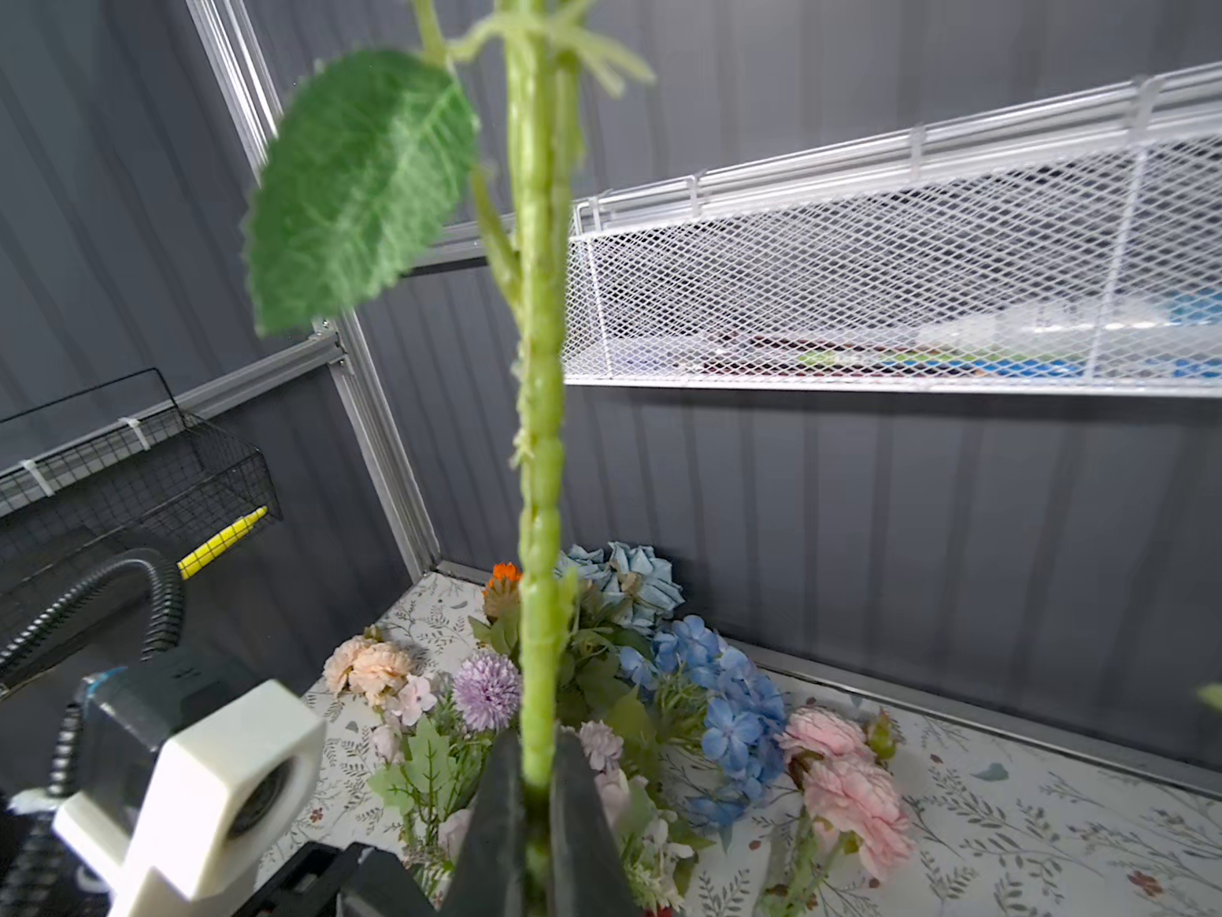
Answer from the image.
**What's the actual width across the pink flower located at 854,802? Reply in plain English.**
Somewhere near 64 mm.

